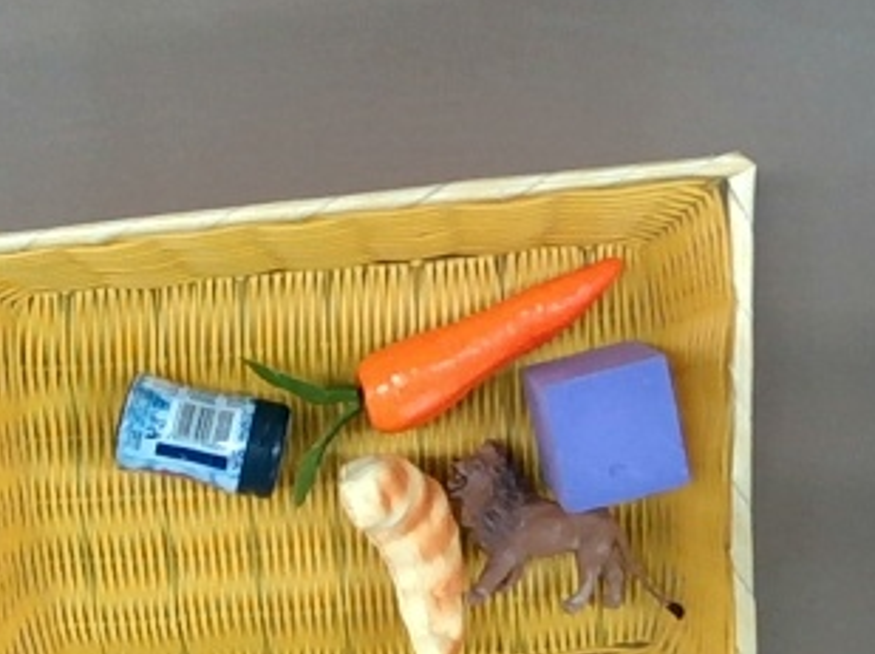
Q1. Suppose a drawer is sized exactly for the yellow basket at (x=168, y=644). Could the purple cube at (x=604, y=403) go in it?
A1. Yes.

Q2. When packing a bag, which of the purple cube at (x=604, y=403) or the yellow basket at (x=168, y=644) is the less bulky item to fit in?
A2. The purple cube.

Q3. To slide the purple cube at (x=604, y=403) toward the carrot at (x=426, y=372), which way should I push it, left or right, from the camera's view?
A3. Left.

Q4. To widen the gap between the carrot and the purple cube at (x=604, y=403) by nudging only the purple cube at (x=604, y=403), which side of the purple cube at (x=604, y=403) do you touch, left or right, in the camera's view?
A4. Left.

